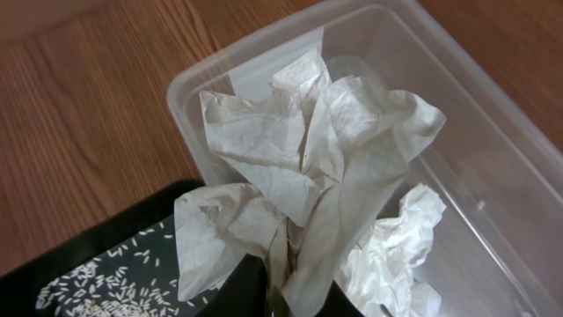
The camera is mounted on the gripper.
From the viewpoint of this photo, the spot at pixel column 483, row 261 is 24 centimeters away.
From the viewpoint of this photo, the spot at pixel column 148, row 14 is 34 centimeters away.
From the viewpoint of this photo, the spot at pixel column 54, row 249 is 24 centimeters away.
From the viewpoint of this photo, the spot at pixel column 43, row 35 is 33 centimeters away.
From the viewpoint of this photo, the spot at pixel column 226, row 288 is 7 centimeters away.
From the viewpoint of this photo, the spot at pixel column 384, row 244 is 22 centimeters away.
